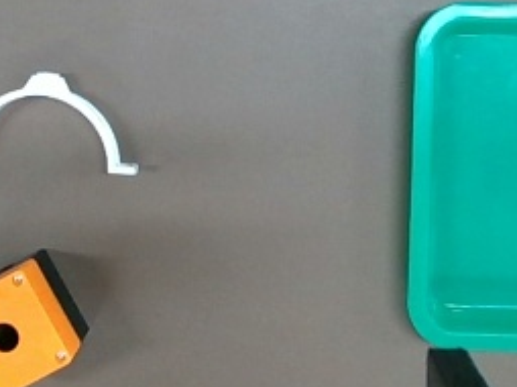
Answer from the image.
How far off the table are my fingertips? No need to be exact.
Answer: 456 mm
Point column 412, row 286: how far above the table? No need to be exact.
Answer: 22 mm
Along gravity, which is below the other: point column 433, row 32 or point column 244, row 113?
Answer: point column 244, row 113
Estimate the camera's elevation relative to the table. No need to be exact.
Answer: 617 mm
